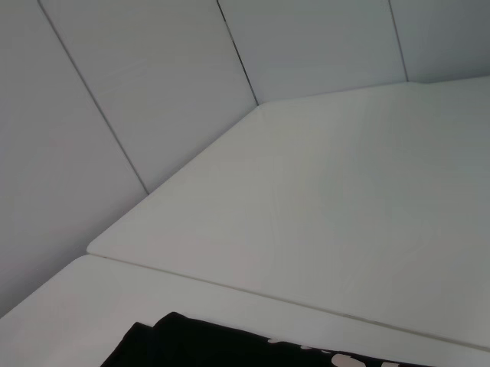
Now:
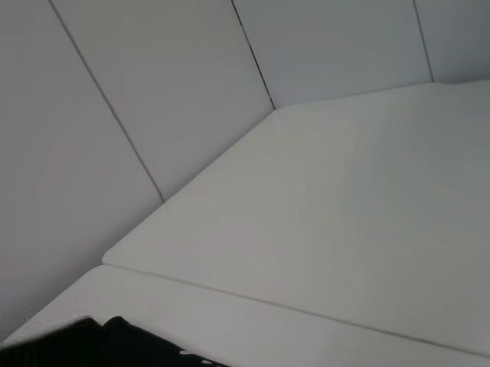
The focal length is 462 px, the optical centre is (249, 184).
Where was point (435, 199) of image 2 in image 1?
[400, 193]
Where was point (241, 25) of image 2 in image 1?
[225, 23]
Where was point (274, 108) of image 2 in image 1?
[257, 104]
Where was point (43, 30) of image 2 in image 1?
[30, 26]
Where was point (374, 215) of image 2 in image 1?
[344, 208]
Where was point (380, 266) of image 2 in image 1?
[346, 255]
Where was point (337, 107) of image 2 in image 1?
[317, 104]
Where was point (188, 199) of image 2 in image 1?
[172, 192]
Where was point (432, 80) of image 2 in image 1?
[407, 80]
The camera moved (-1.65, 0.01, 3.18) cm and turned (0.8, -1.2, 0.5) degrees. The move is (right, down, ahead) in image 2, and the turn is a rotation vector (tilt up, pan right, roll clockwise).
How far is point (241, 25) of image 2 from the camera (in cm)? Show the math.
Match in image 1: (225, 23)
Lens distortion: small
Without the rotation = (225, 23) rotated by (-0.8, 1.2, -0.5) degrees = (233, 31)
Disparity in x = 233 − 241 = -8 px, too small to triangulate
Estimated depth ≈ 102.9 cm
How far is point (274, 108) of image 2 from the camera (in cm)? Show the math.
Match in image 1: (257, 104)
Lens distortion: small
Without the rotation = (257, 104) rotated by (-0.8, 1.2, -0.5) degrees = (266, 110)
Disparity in x = 266 − 274 = -8 px, too small to triangulate
Estimated depth ≈ 112.3 cm
